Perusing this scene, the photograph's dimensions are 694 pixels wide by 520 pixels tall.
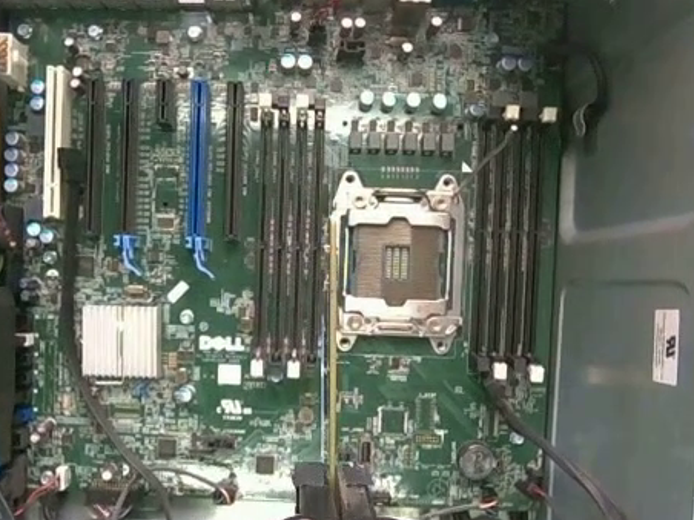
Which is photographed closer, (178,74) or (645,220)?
(645,220)

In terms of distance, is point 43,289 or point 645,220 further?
point 43,289

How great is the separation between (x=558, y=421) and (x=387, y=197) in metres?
0.161

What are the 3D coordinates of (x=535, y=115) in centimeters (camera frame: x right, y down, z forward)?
(10.3, -7.9, 35.0)

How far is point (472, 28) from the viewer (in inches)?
14.38

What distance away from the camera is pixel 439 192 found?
356 mm

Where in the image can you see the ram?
[332, 358]

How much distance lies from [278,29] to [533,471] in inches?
11.77

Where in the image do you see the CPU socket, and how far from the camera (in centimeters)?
(401,260), 35.5 centimeters

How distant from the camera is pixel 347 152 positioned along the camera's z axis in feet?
1.171

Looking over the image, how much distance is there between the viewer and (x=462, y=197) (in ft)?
1.182

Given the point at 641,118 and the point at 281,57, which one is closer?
the point at 641,118

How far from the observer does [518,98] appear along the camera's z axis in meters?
0.363

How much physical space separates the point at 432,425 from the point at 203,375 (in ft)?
0.453

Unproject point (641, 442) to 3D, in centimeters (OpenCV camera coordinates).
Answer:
(12.6, 7.9, 26.6)

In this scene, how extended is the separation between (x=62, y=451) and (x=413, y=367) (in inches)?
8.52

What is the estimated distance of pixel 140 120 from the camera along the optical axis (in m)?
0.350

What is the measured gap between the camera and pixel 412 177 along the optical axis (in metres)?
0.359

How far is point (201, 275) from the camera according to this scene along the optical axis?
0.349m
